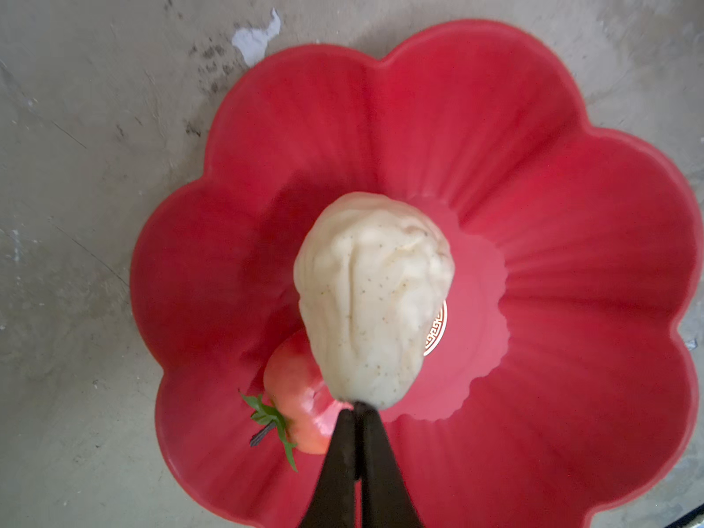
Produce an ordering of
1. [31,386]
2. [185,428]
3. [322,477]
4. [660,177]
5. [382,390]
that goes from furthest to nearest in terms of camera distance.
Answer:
[31,386] → [185,428] → [660,177] → [382,390] → [322,477]

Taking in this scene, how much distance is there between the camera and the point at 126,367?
0.204 metres

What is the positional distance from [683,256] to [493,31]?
0.117 meters

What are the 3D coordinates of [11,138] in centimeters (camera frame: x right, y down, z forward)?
(-21.3, -7.4, 18.9)

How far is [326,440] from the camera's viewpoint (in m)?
0.143

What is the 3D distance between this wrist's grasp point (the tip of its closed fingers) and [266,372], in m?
0.068

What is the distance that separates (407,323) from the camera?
98 millimetres

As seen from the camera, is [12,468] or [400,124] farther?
[12,468]

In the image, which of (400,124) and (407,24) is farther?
(407,24)

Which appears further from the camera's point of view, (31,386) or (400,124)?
(31,386)

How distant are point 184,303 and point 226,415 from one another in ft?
0.205

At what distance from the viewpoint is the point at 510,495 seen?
159 mm

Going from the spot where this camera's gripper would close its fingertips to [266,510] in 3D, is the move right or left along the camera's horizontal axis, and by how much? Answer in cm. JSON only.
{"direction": "left", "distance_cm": 4.5}

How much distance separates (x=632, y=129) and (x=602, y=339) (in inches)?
4.32

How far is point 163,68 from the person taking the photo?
0.176 metres

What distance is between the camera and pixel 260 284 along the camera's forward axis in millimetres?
172

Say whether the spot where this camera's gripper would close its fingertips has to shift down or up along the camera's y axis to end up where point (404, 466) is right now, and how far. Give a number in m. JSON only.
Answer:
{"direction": "down", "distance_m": 0.064}

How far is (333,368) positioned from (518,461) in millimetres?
141

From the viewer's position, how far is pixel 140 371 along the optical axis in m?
0.203

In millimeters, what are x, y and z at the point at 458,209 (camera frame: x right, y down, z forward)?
(61, -29, 169)

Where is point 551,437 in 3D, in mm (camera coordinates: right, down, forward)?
(108, 87, 159)

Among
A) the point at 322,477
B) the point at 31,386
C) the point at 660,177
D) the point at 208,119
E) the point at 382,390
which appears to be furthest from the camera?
the point at 31,386

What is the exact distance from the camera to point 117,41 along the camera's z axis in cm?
17.7

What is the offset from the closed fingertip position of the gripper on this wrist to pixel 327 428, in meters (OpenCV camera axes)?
(-0.013, 0.023, 0.047)

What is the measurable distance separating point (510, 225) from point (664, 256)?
0.203ft

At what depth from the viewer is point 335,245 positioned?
99mm

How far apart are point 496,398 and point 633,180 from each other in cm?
12.6
